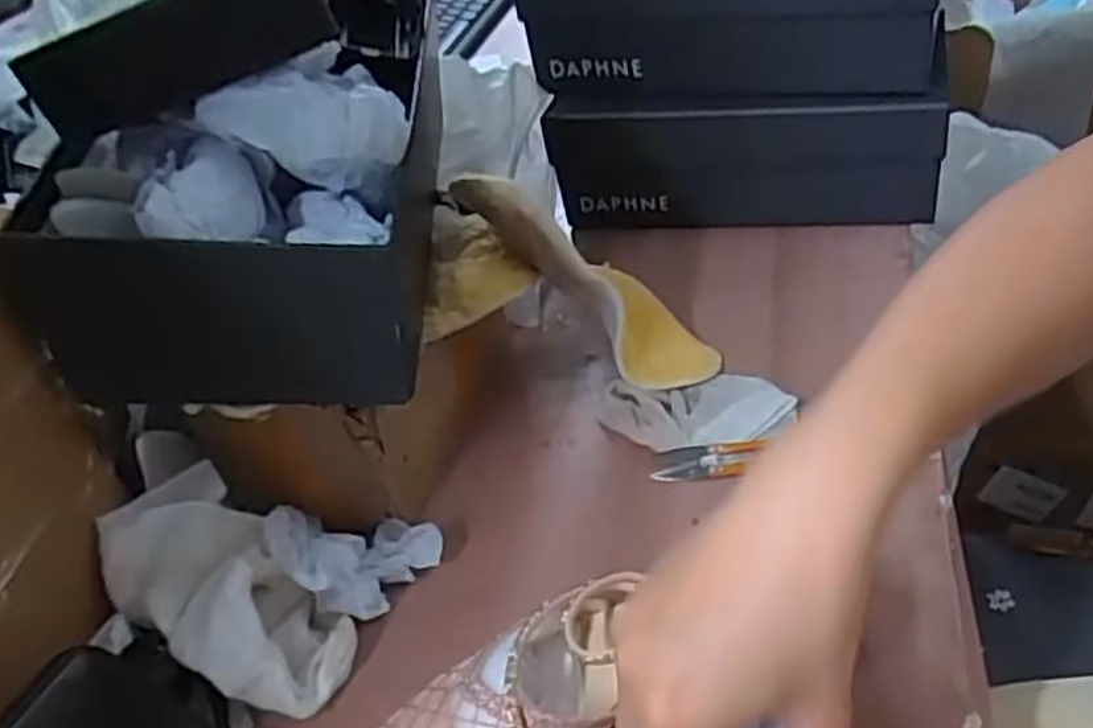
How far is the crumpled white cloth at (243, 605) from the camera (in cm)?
45.9
